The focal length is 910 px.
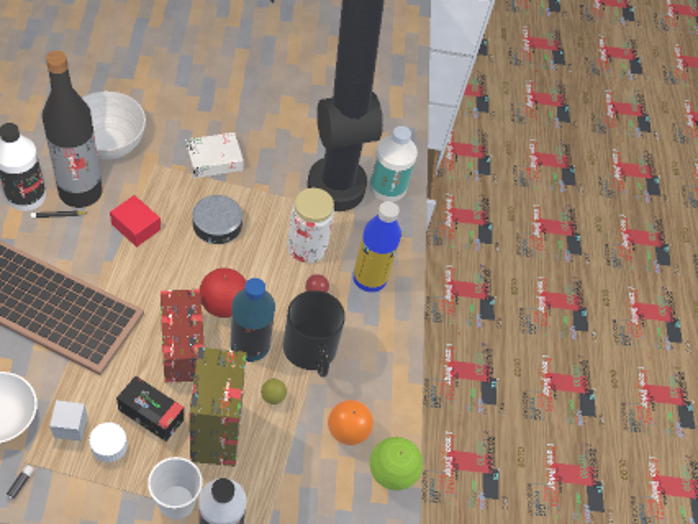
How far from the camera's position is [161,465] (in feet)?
4.00

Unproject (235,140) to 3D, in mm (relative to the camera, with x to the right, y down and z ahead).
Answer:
(-205, -218, 1638)

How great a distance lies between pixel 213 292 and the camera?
4.593ft

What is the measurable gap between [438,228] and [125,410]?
4.899ft

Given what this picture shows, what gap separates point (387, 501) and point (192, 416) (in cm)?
33.2

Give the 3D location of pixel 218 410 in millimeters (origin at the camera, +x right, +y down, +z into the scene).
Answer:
(-171, 195, 1176)

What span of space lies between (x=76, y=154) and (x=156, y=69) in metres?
0.38

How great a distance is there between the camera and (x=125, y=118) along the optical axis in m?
1.65

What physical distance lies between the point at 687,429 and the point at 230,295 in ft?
4.87

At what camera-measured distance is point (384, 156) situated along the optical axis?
156.4 cm

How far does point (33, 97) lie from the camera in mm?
1673

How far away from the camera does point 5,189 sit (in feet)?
4.88

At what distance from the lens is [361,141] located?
1492 millimetres

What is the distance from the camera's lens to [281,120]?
1.72 m

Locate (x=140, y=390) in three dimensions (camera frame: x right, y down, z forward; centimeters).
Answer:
(-30.8, 18.9, 131.0)

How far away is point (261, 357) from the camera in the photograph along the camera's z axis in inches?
55.76
